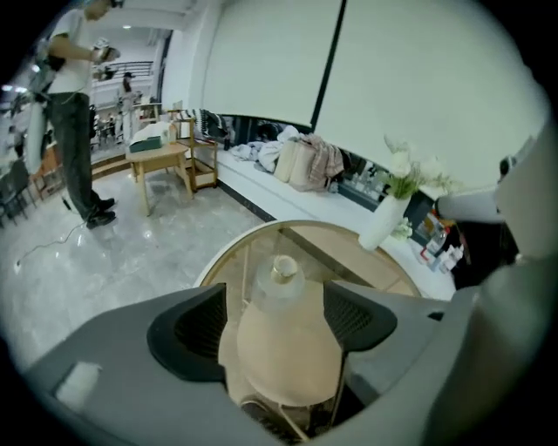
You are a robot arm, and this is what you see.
Distance of the wooden table at (162, 161) from the lens, in meters? Use a full sentence.
Seen from the camera, the wooden table at (162, 161) lies at a depth of 0.724m.
Distance of the point at (240, 129) from the lens, in meters? Use a full sentence.
Seen from the camera, the point at (240, 129) lies at a depth of 1.222m.
Distance of the point at (225, 153) from the lens, in meters? Use a full sentence.
Seen from the camera, the point at (225, 153) lies at a depth of 1.167m.
Distance of the point at (173, 178) from the lens, in meters? Use a full sentence.
Seen from the camera, the point at (173, 178) lies at a depth of 1.396m.
Distance of the point at (231, 129) from the lens, in meters? Use a full sentence.
Seen from the camera, the point at (231, 129) lies at a depth of 1.315m.
